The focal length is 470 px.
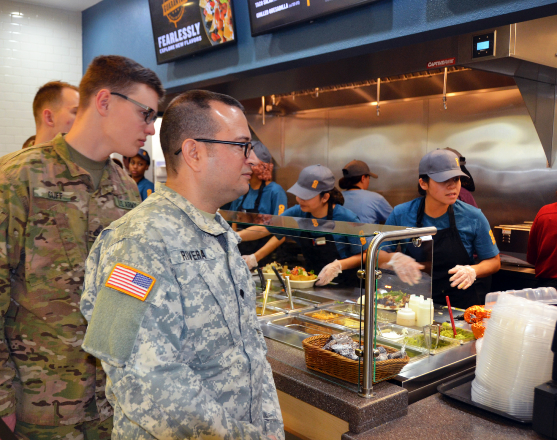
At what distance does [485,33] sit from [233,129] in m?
1.92

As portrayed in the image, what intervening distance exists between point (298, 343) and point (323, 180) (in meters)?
1.33

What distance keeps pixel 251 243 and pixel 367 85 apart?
8.57ft

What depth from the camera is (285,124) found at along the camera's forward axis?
18.2 feet

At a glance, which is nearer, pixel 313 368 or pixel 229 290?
pixel 229 290

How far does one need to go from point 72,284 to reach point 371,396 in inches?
42.7

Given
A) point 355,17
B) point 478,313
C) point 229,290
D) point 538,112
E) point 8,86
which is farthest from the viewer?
point 8,86

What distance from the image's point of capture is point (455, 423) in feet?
4.84

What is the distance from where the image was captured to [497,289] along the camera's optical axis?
3.64 m

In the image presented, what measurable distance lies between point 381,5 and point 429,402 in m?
2.22

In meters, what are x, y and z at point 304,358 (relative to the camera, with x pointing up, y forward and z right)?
(-0.55, 1.86, 0.10)

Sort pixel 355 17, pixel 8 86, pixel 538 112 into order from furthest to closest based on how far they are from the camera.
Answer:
pixel 8 86 > pixel 538 112 > pixel 355 17

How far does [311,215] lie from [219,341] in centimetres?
214

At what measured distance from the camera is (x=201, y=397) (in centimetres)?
103

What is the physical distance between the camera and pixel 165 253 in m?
1.08

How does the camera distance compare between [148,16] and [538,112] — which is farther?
[148,16]

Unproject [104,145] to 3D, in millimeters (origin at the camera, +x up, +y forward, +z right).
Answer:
(272, 1697, -632)

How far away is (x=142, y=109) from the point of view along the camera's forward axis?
1652 millimetres

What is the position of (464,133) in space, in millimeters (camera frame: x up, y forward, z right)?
(773, 4180, 1661)

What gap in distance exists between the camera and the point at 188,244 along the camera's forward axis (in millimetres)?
1141

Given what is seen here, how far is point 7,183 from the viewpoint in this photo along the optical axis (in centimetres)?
154

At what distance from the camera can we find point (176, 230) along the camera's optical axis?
114cm
